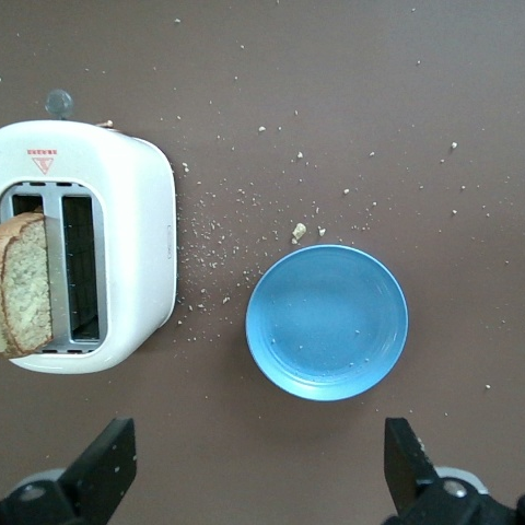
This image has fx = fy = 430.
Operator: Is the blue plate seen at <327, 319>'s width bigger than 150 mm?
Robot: Yes
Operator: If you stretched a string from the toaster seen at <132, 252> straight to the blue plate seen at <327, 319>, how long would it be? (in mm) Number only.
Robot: 261
